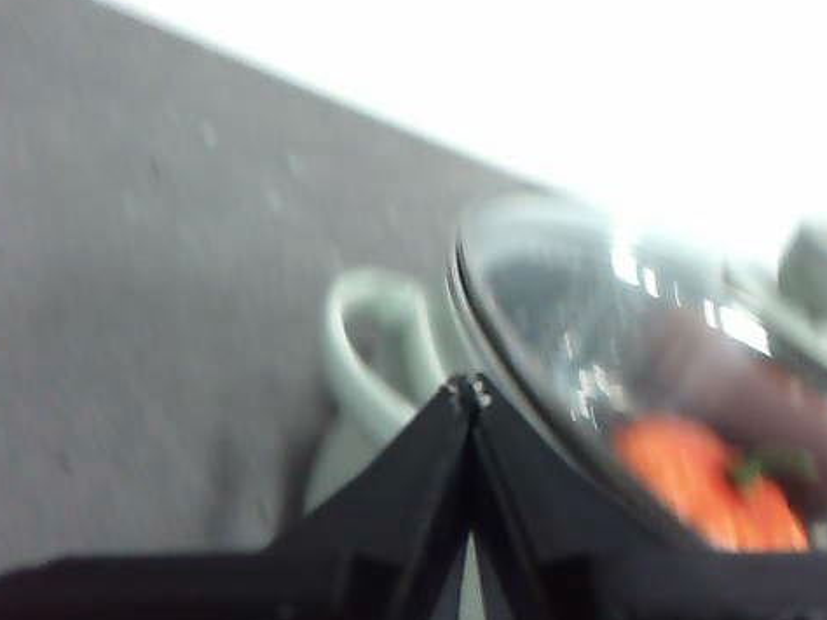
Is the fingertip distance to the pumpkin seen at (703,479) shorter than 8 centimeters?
no
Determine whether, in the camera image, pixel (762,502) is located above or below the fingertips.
below
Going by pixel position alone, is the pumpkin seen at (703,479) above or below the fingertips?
below
